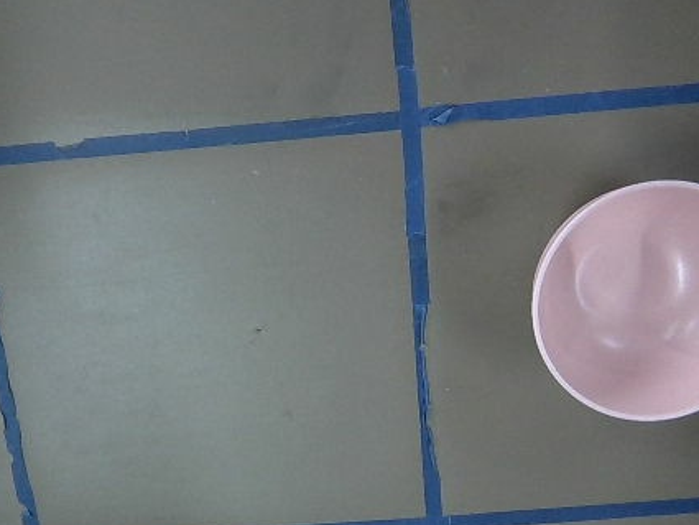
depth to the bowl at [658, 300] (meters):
0.410
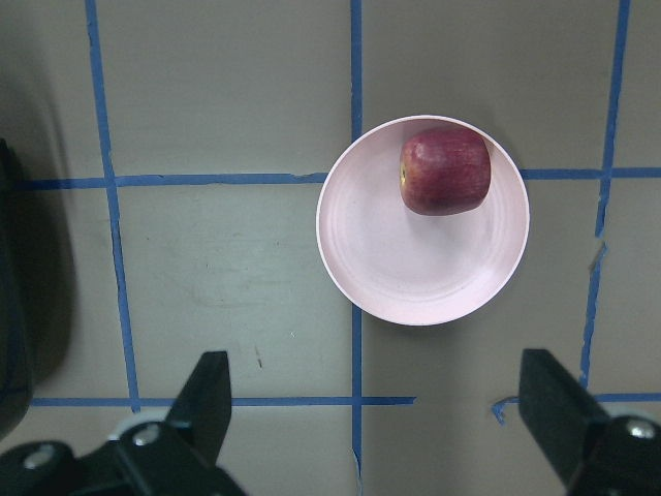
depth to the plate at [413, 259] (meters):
0.472
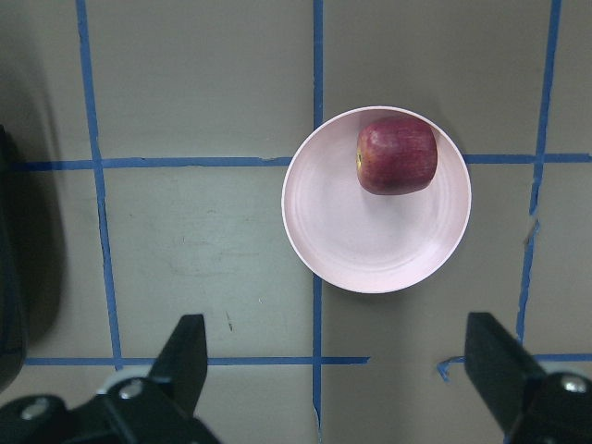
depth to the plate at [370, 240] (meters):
0.476
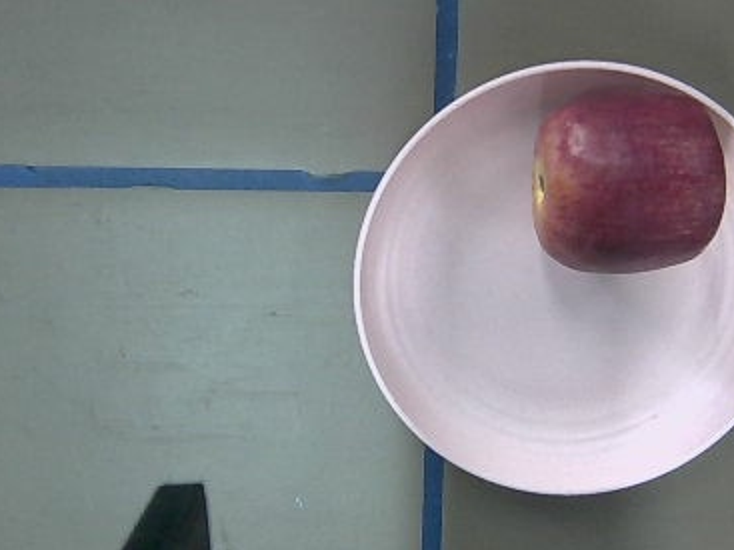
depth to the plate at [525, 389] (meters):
0.439
